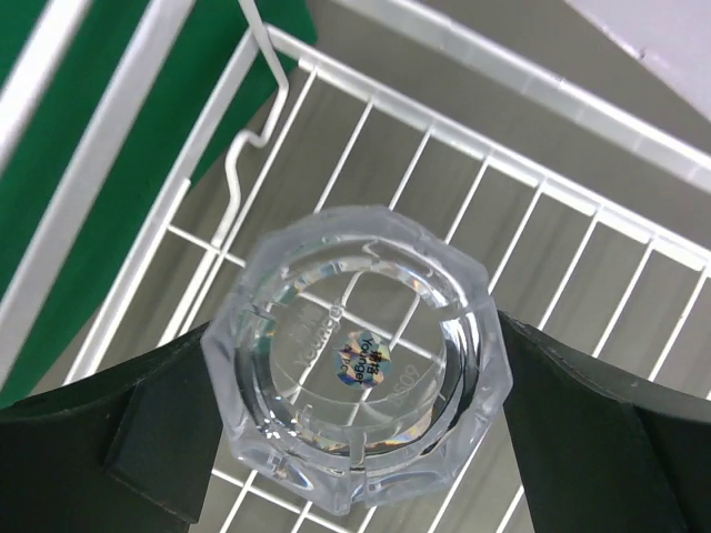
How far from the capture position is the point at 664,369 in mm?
218

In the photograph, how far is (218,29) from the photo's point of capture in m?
0.16

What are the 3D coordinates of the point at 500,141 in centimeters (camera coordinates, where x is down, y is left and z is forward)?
(-6.5, -7.2, 22.4)

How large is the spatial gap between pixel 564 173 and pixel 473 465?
0.518 feet

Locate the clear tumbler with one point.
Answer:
[362,372]

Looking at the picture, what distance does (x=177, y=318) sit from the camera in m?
0.22

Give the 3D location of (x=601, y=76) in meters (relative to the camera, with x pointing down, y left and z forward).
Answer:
(-0.098, -0.124, 0.221)

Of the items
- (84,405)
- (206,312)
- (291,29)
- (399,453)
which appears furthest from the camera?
(206,312)

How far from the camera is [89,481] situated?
0.237 feet

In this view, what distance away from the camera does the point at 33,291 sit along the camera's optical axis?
0.405ft

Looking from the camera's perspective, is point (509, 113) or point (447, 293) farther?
point (509, 113)

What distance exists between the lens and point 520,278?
0.729 feet

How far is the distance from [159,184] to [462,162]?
146 mm

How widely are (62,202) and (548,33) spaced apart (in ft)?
0.74

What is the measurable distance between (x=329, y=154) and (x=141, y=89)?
0.361 ft

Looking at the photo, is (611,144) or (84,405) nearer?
(84,405)

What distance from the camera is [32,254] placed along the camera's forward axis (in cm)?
11.9

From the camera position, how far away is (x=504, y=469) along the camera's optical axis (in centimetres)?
22.0
